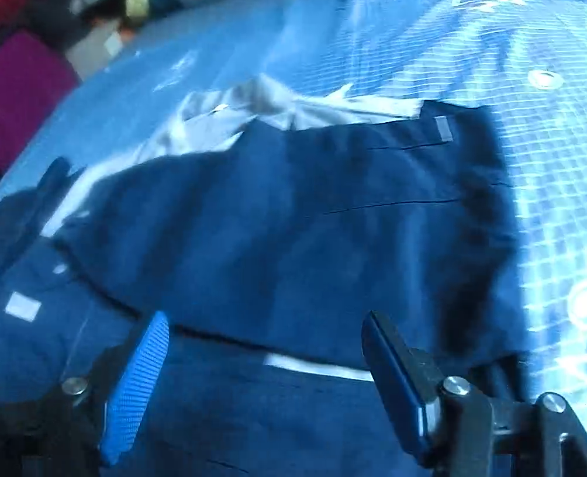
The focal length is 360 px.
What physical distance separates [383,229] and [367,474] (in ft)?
0.465

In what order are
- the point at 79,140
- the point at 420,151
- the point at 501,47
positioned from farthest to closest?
the point at 79,140 → the point at 501,47 → the point at 420,151

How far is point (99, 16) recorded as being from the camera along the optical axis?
109.9cm

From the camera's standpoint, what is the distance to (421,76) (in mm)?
343

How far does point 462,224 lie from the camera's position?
206 mm

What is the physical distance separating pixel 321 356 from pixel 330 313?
2.6 centimetres

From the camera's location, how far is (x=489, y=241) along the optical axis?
0.192m

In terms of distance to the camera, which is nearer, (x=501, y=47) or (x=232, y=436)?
(x=232, y=436)

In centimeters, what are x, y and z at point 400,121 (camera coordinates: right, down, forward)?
(9.5, -10.0, 29.4)

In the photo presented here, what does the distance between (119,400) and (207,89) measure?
49.2cm

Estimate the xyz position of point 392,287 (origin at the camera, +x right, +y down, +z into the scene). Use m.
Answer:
(0.055, 0.027, 0.194)

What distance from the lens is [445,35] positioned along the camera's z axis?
38.4 cm

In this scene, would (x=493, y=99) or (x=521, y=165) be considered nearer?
(x=521, y=165)

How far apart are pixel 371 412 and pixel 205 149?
0.986ft

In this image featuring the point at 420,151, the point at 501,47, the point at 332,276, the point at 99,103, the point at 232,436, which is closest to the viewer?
the point at 232,436

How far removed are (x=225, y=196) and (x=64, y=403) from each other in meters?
0.221

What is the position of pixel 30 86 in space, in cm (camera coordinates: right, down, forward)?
(-89.9, -52.0, 91.8)

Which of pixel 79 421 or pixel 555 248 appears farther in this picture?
pixel 555 248

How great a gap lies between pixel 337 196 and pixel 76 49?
1340 millimetres

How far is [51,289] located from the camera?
30.6 cm

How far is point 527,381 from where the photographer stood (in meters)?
0.140

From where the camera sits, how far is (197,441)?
173 millimetres

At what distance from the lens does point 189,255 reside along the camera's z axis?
0.251m
